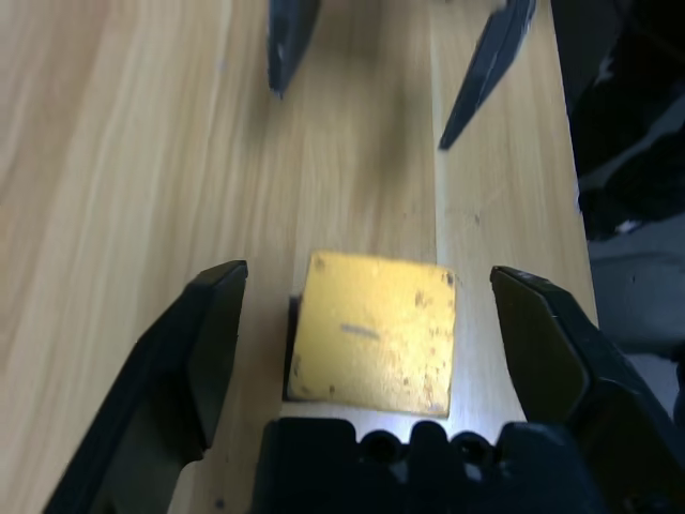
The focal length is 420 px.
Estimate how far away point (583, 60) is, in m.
1.161
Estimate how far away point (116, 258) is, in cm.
22.7
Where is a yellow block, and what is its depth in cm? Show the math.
Position in the image: (375, 342)
Endpoints: (298, 323), (453, 343)
Span in the image = sqrt((453 - 298)^2 + (343 - 323)^2) = 156 px
Physical span ≈ 3.8 cm
Depth = focal length * physical span / span in the image = 420 * 3.8 / 156 = 10.2 cm
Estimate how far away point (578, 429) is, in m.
0.081
